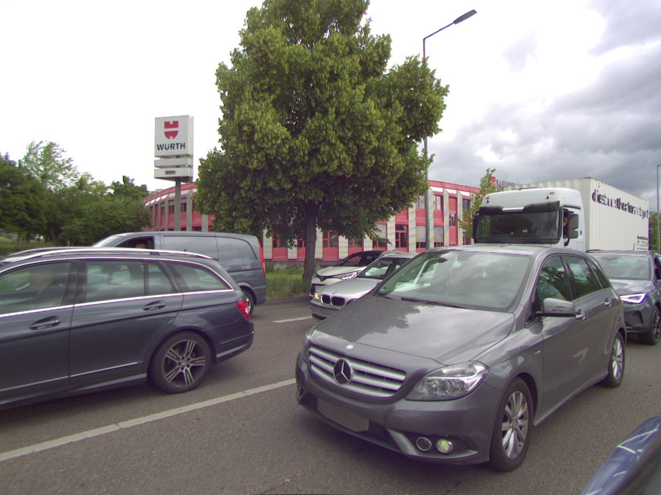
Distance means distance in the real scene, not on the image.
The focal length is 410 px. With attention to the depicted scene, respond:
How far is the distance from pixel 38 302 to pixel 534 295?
4.62 metres

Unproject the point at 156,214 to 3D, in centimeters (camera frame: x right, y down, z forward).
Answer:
(-1888, -344, 4319)

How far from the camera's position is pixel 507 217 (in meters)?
14.0

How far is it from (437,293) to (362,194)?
11.3 meters

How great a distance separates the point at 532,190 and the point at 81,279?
11.7 metres

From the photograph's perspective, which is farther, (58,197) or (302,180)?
(58,197)

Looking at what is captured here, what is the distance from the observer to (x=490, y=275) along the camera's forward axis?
18.6 feet

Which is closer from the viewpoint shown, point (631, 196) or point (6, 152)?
point (631, 196)

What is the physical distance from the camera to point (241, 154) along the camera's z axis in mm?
11354

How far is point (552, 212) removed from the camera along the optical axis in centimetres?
1316

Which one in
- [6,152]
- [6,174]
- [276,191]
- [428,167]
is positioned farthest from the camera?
[6,152]

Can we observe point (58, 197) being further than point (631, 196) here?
Yes

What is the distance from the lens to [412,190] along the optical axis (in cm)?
1680

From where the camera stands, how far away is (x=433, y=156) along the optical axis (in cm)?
1684

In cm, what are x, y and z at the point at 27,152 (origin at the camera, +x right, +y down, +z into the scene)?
(-3658, -1110, 4695)

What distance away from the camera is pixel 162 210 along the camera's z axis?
41444mm

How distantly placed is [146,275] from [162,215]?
40.5 metres

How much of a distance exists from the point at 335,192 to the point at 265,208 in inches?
105

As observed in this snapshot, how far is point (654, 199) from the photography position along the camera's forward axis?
696 inches

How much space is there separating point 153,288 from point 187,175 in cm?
1959

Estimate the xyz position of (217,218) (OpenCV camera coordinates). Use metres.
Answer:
(-4.52, -1.11, 16.14)

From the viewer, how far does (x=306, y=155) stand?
39.7 ft

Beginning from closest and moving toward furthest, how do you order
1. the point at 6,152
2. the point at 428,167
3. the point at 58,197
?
the point at 428,167, the point at 6,152, the point at 58,197
